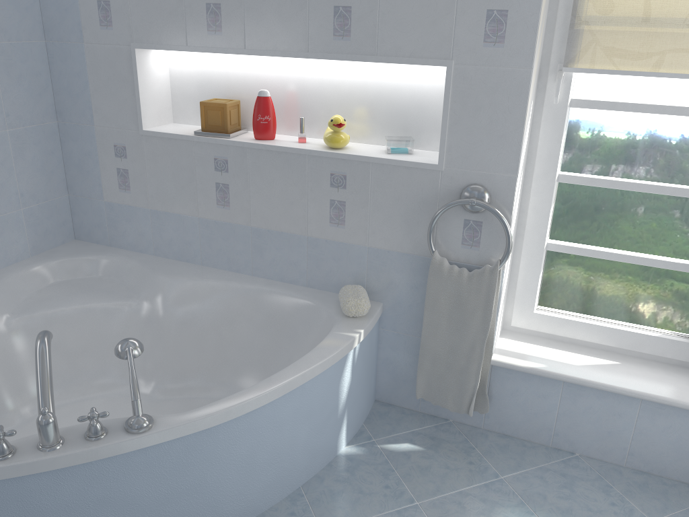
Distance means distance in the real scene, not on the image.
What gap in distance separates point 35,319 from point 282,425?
1152 mm

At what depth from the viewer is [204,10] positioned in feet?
7.12

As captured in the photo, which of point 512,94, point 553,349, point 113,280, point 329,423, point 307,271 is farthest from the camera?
point 113,280

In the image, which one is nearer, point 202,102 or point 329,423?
point 329,423

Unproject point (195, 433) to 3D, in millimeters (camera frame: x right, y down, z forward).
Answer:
(-407, 477, 1629)

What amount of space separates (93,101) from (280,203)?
0.94m

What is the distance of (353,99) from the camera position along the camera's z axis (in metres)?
2.27

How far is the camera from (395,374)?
238 centimetres

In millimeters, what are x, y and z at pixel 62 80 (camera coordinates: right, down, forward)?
(-1200, -756, 2536)

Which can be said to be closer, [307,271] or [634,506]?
[634,506]

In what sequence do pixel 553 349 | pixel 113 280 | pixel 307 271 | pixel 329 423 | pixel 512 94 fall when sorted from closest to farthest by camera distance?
pixel 512 94 < pixel 329 423 < pixel 553 349 < pixel 307 271 < pixel 113 280

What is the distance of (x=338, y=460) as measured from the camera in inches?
83.5

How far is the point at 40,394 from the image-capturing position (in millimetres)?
1495

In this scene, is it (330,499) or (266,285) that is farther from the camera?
(266,285)

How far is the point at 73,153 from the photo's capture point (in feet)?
8.70

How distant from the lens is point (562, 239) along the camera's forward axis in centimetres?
215

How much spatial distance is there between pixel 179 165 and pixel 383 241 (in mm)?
914

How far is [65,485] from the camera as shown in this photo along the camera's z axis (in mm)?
1508

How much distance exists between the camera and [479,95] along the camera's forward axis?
1900 millimetres

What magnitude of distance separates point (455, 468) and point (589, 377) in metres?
0.56

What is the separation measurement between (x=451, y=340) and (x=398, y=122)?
83 cm

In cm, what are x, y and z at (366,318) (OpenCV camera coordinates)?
(8, 22, 217)

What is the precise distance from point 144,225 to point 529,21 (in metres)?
1.76
